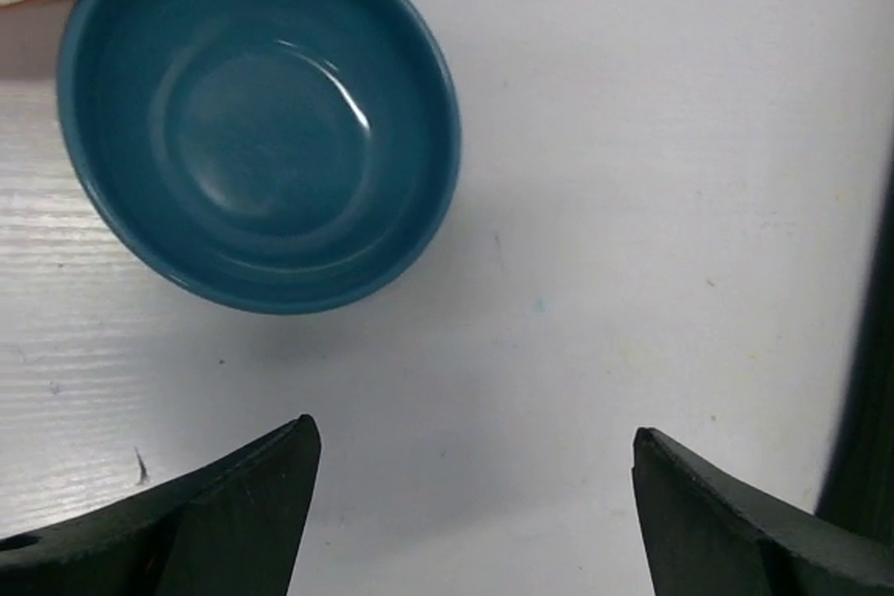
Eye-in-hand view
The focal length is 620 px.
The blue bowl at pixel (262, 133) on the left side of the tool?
yes
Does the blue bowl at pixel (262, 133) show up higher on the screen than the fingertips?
Yes.
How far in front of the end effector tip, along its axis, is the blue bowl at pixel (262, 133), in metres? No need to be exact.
Roughly 0.12 metres ahead of the tips.
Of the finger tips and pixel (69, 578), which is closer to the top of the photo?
The finger tips are nearer the top of the photo than pixel (69, 578).
